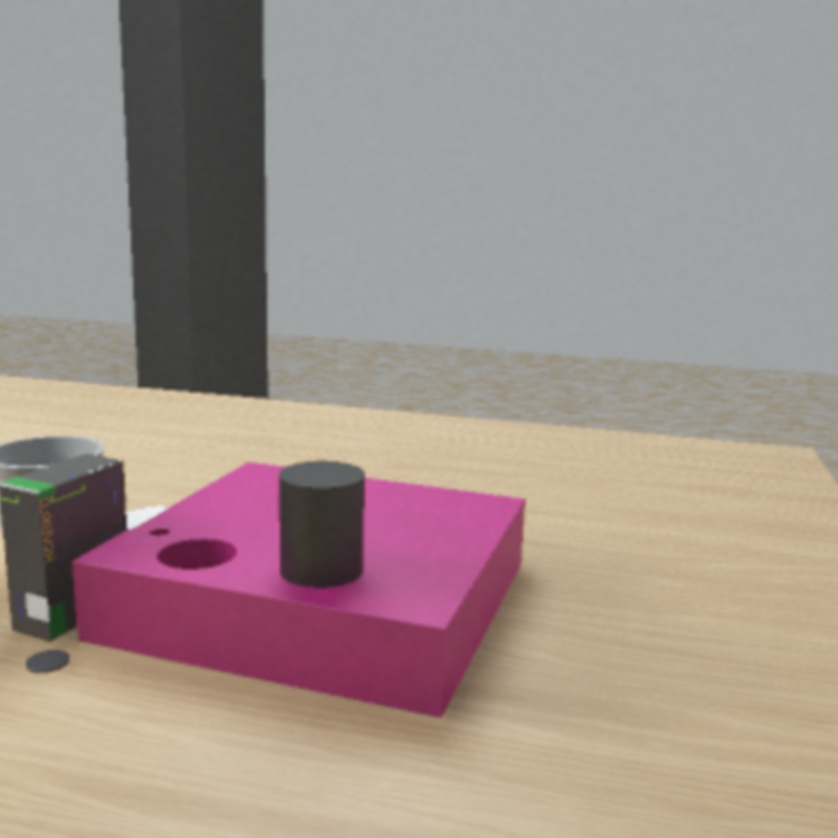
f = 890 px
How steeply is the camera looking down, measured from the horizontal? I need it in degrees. Approximately 15°.
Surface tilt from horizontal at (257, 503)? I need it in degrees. Approximately 0°.
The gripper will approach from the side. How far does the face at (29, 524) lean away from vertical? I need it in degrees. Approximately 0°.
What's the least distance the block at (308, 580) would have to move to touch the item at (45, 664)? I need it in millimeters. Approximately 13 millimetres.
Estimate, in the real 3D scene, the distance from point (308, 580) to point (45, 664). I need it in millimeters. Approximately 140 millimetres.
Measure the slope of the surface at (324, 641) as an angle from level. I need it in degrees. Approximately 90°.
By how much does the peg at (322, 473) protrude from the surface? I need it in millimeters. Approximately 53 millimetres.
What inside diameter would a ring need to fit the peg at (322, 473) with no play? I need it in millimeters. Approximately 43 millimetres.
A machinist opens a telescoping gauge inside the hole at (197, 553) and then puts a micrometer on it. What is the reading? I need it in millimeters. Approximately 42 millimetres.
